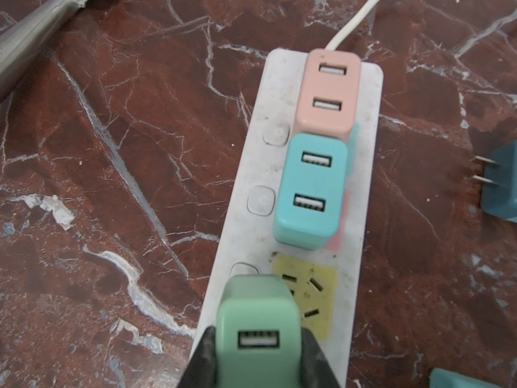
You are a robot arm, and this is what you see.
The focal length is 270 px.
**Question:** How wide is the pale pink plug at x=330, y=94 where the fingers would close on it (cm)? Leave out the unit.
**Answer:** 2.6

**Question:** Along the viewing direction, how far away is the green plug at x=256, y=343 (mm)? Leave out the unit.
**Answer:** 76

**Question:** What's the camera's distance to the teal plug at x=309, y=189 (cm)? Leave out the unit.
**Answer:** 10.8

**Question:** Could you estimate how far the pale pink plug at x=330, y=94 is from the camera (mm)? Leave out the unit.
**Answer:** 118

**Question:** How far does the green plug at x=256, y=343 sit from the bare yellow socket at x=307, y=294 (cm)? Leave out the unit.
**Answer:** 7.0

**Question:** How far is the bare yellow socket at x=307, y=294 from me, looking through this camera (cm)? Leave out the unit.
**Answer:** 13.9

